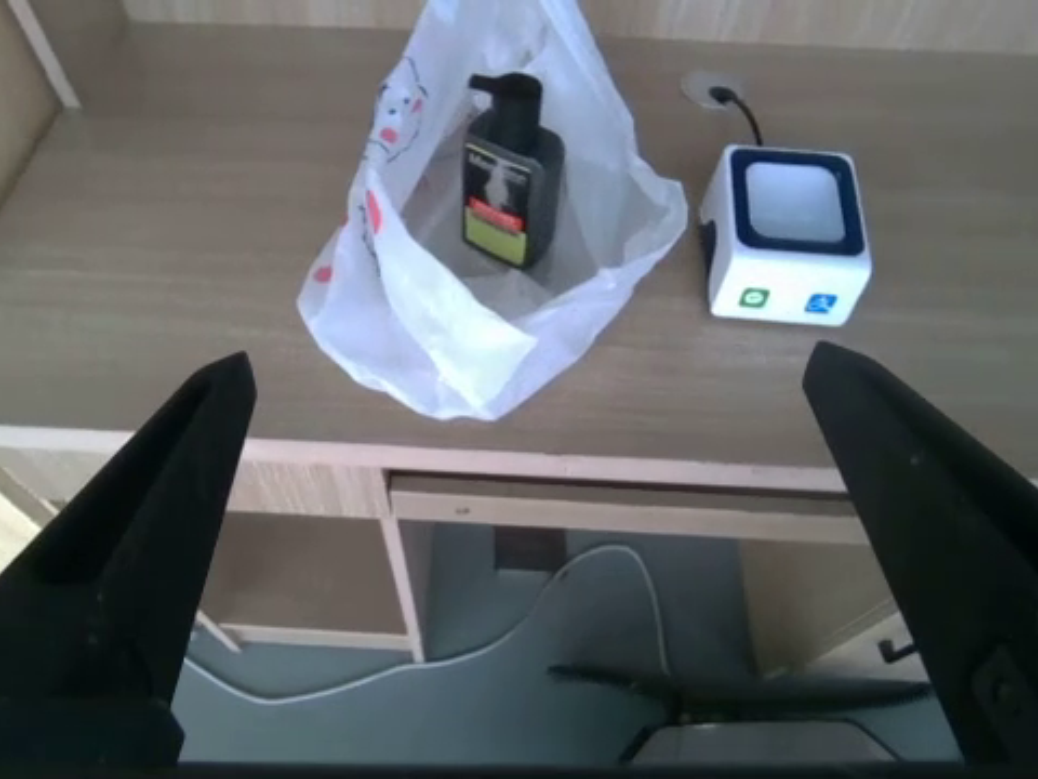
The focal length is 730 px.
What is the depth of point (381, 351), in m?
0.423
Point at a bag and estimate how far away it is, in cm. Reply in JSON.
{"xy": [453, 332], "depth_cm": 39.1}
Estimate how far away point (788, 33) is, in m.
0.670
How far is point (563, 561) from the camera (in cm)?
111.7
